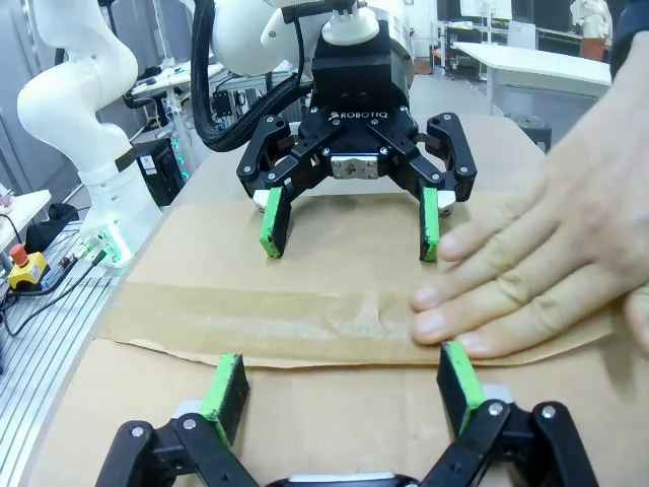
Need the farther of the spot at pixel (520, 366) and the spot at pixel (366, 253) from the camera.
Options: the spot at pixel (520, 366) | the spot at pixel (366, 253)
the spot at pixel (366, 253)
Which of the spot at pixel (300, 191) and the spot at pixel (84, 54) is at the greater distance from the camera?
Options: the spot at pixel (84, 54) | the spot at pixel (300, 191)
the spot at pixel (84, 54)
Find the depth of the spot at pixel (61, 192).
Options: 285.7 centimetres | 156.1 centimetres | 85.3 centimetres
285.7 centimetres
So how far away from us is the spot at pixel (496, 62) in this picture?
Options: 25.0 centimetres | 118.4 centimetres | 41.9 centimetres | 70.5 centimetres
118.4 centimetres
How far into the scene is the spot at pixel (538, 322), counting from the camera?
Options: 14.1 centimetres | 3.0 centimetres | 6.5 centimetres | 1.4 centimetres
14.1 centimetres
